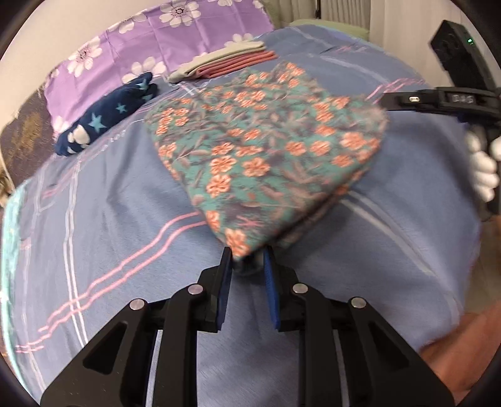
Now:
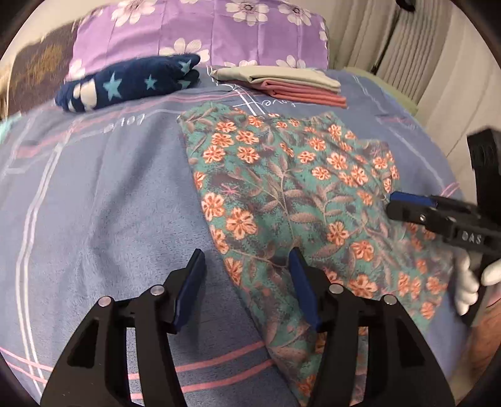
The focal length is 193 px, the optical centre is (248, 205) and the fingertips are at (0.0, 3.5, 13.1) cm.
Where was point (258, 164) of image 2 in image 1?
[188, 122]
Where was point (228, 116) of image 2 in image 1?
[168, 106]
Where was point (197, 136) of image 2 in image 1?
[154, 125]
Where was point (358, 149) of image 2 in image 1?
[267, 82]
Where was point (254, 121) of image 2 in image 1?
[186, 100]
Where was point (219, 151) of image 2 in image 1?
[164, 127]
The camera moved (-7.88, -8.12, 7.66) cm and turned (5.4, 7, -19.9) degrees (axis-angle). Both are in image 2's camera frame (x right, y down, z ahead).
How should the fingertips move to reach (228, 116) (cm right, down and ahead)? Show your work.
In image 1: (168, 106)
Lens distortion: too large to triangulate
Depth ≈ 18.2 cm
Right of the camera ≈ -2.1 cm
Down from the camera ≈ -9.1 cm
From the fingertips = (right, down, depth) - fingertips = (-2.1, -9.1, 18.2) - (0.0, 3.5, 13.1) = (-2.1, -12.6, 5.1) cm
Between the fingers? no
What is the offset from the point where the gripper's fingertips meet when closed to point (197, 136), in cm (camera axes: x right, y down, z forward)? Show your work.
In image 1: (154, 125)
Lens distortion: too large to triangulate
Depth ≈ 16.9 cm
Right of the camera ≈ -4.8 cm
Down from the camera ≈ -6.5 cm
From the fingertips = (right, down, depth) - fingertips = (-4.8, -6.5, 16.9) - (0.0, 3.5, 13.1) = (-4.8, -10.0, 3.8) cm
Between the fingers? no
